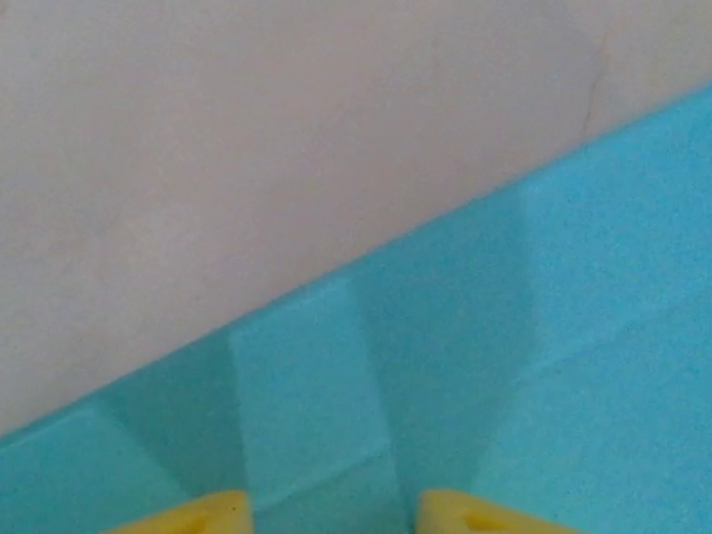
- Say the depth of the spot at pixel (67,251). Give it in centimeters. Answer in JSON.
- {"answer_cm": 17.0}
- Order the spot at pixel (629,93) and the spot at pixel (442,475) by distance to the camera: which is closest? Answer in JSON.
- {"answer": "spot at pixel (442,475)"}
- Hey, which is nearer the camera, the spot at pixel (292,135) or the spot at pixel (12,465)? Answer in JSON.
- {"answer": "spot at pixel (12,465)"}
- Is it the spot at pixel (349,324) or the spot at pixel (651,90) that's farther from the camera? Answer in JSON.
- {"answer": "spot at pixel (651,90)"}
